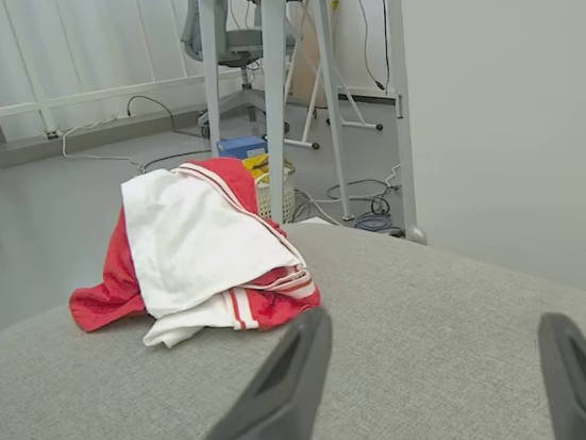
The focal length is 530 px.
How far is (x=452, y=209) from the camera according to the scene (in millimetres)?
770

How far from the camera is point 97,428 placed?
0.336m

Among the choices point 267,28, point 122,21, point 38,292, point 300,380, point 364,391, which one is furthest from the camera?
point 122,21

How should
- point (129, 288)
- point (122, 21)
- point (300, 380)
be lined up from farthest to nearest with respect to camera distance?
point (122, 21), point (129, 288), point (300, 380)

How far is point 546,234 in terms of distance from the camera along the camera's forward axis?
25.22 inches

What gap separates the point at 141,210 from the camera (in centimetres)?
44.6

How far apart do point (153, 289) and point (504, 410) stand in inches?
10.82

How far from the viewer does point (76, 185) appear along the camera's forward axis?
2.647 metres

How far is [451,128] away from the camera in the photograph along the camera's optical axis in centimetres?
72.2

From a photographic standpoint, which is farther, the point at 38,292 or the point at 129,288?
the point at 38,292

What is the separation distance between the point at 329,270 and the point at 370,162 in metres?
1.744

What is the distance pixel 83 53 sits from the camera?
10.485ft

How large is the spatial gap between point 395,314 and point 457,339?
5.9 centimetres

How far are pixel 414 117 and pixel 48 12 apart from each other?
2.871 m

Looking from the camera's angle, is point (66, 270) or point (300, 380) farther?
point (66, 270)

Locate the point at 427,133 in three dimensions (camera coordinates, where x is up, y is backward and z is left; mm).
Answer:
(128, -765, -197)

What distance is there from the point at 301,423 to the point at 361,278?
373mm

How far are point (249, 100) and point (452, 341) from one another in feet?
9.488

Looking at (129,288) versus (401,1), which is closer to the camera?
(129,288)

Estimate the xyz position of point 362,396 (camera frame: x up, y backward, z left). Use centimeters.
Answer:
(-10.6, -30.3, -4.0)

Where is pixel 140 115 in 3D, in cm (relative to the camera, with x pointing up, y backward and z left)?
(58.3, -332.7, 84.1)

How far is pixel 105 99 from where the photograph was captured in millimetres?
3281

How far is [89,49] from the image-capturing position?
3.204 metres
